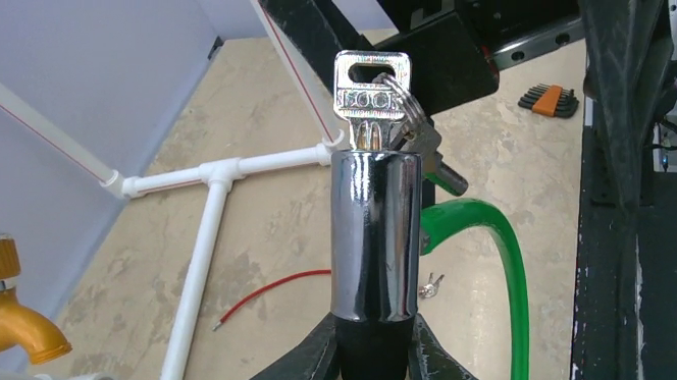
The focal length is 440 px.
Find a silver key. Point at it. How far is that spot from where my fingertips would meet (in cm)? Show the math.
Where the fingertips would meet: at (377, 320), depth ≈ 14.8 cm
Silver key: at (368, 106), depth ≈ 9.9 cm
Forward = object depth - fingertip depth = 9.9 - 14.8 = -4.9 cm
Right of the fingertips ≈ 0.1 cm
Down from the fingertips ≈ -5.6 cm
Total distance = √(forward² + right² + down²) = √((-4.9)² + 0.1² + (-5.6)²) = 7.4 cm
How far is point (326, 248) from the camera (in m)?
0.588
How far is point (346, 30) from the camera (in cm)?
16.9
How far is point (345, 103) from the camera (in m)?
0.099
